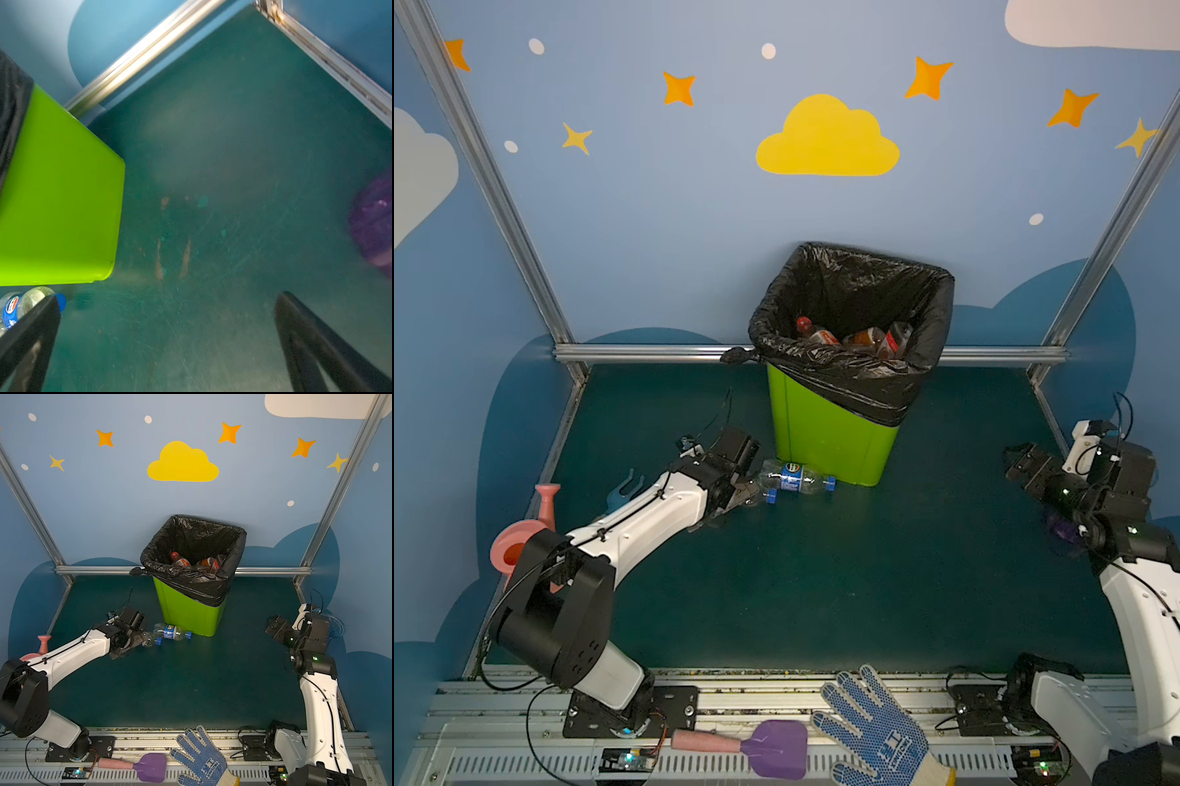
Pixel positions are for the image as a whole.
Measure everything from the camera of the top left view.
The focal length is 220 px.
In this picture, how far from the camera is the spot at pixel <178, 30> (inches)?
15.7 in

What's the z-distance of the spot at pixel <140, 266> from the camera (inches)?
14.0 in

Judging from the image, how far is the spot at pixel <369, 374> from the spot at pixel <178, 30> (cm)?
47.7 cm

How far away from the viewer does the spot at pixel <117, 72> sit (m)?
0.412 m

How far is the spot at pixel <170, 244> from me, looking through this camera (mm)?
350 mm

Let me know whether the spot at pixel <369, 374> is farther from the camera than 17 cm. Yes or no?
no

